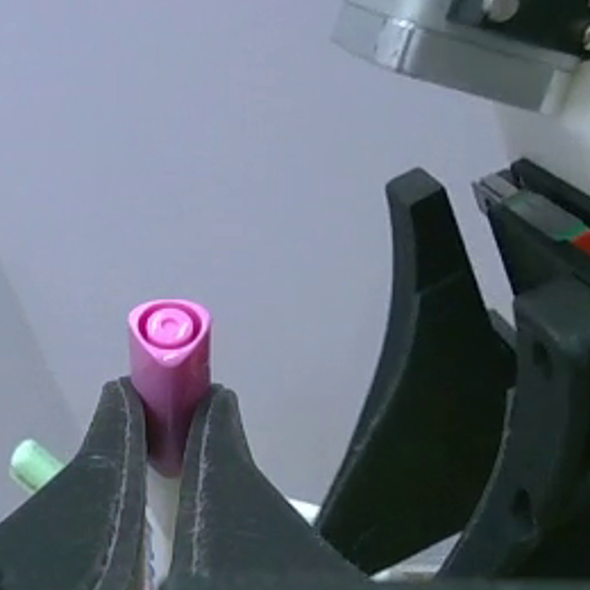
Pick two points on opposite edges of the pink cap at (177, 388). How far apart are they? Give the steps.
Real span ~ 1.1 cm
Edge pixels: (135, 388), (207, 388)
Apparent span = 207 - 135 = 72 px
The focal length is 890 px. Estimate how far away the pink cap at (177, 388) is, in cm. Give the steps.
Depth = focal length * real span / apparent span = 890 * 1.1 / 72 = 13.6 cm
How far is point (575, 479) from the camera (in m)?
0.160
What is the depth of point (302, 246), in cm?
62.3
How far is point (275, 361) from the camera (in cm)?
68.3
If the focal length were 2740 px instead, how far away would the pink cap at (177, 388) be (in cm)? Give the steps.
Depth = focal length * real span / apparent span = 2740 * 1.1 / 72 = 41.9 cm
